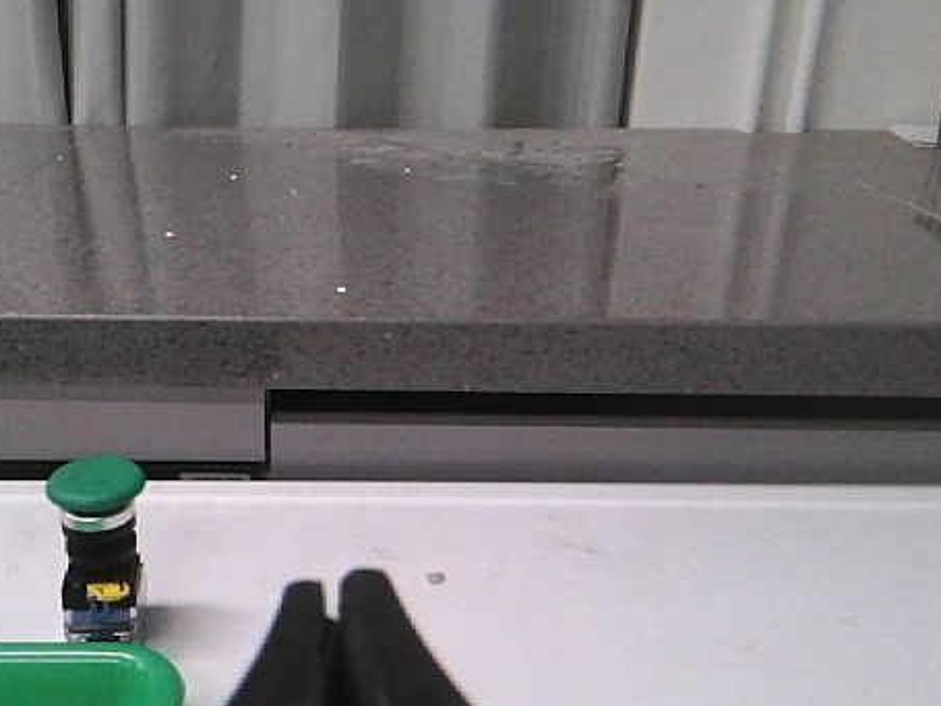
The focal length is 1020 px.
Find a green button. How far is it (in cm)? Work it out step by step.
Pixel: (96, 485)
Edge pixels: (48, 485), (143, 485)
Size in pixels = 143 - 48 = 95 px
Real size ~ 3.7 cm
Distance = focal length * real size / size in pixels = 1020 * 3.7 / 95 = 39.7 cm
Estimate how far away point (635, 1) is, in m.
1.065
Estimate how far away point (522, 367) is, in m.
0.527
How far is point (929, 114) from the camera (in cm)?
106.8
